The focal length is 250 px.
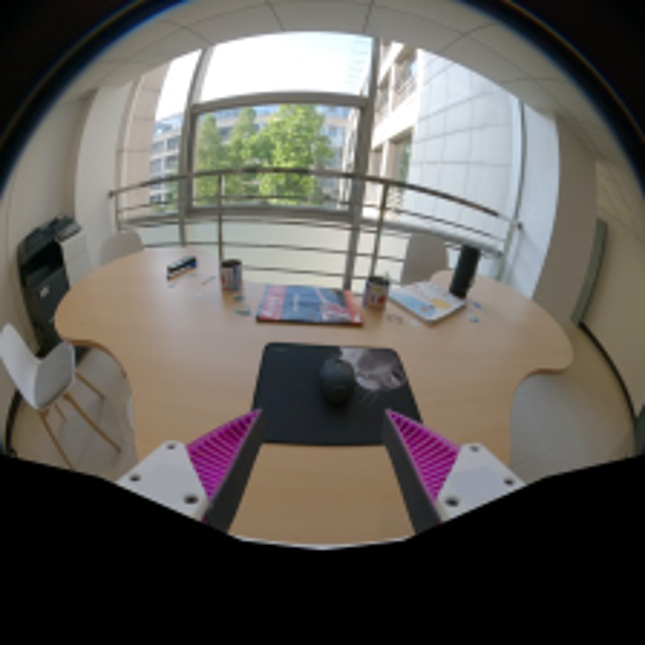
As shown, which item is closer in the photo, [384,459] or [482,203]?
[384,459]

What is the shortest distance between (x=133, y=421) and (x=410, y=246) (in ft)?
5.484

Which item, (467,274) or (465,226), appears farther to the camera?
(465,226)

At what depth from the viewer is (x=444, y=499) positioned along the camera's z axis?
0.207 feet

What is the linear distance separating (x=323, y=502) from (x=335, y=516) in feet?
0.091

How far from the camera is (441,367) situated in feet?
1.766

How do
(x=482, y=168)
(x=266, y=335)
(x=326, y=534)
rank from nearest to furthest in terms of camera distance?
(x=326, y=534) < (x=266, y=335) < (x=482, y=168)

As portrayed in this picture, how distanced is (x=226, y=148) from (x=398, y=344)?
202.1cm

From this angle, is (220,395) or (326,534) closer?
(326,534)

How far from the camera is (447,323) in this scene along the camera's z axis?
2.320 ft

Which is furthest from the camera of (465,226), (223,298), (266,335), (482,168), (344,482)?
(482,168)

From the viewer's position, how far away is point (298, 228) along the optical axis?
195.9cm

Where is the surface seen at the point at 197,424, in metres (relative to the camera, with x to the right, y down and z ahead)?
(-0.208, 0.171, 0.354)

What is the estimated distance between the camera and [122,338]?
49.5 centimetres

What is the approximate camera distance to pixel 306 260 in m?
2.104

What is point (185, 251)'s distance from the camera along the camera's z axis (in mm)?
1041

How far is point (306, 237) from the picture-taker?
1.995 metres

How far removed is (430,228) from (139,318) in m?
2.164

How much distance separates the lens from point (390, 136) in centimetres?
166.7

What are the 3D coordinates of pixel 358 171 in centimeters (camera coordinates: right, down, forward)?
(27.3, -115.7, 168.1)

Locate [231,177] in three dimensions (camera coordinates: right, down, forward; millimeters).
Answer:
(-739, -1172, 1703)

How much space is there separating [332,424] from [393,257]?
5.852 ft

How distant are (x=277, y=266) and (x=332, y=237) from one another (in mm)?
536
